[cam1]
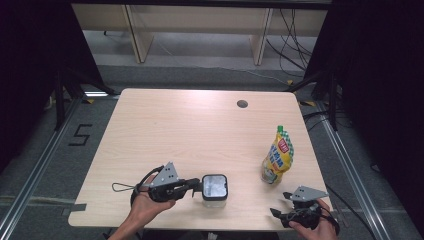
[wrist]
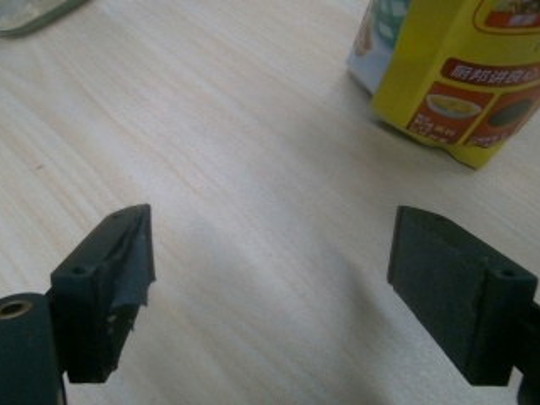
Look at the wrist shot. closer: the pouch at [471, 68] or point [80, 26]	pouch at [471, 68]
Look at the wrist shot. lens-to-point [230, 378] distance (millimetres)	102
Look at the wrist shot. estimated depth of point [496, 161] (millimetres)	145
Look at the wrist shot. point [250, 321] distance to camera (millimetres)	110
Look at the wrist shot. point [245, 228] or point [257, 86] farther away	point [257, 86]
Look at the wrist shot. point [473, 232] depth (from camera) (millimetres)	130
